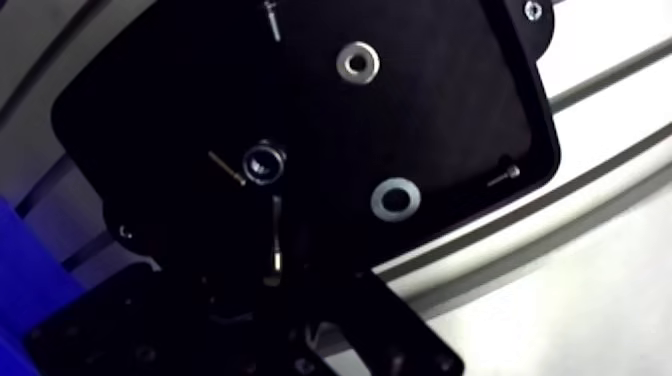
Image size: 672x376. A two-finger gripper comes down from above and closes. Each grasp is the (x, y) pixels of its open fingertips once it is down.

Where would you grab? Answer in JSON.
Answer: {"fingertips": [[227, 136], [308, 175]]}

